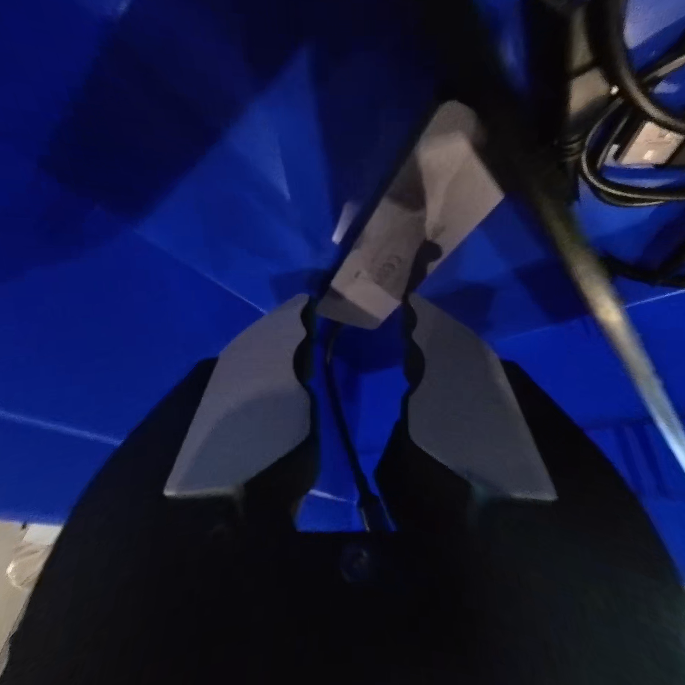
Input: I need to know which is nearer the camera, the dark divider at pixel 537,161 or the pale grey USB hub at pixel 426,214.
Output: dark divider
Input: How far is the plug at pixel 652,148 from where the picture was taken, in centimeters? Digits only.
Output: 8.3
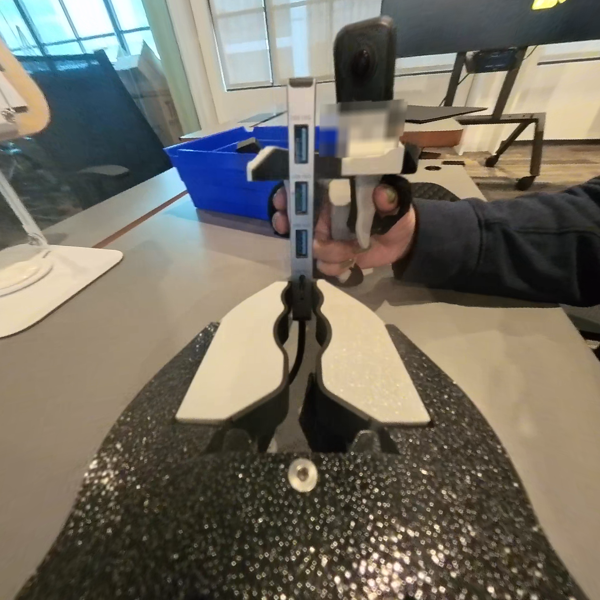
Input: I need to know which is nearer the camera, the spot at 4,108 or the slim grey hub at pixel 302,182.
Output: slim grey hub at pixel 302,182
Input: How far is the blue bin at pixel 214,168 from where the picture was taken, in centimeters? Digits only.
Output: 39.1
